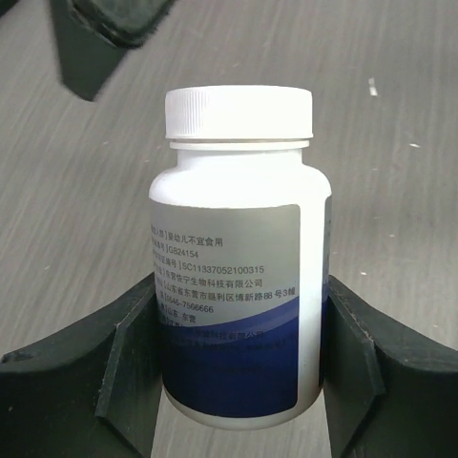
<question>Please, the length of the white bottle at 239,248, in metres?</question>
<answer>about 0.085 metres</answer>
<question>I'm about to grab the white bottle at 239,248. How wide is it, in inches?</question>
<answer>about 1.8 inches</answer>
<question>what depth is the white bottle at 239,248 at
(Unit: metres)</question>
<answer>about 0.096 metres</answer>
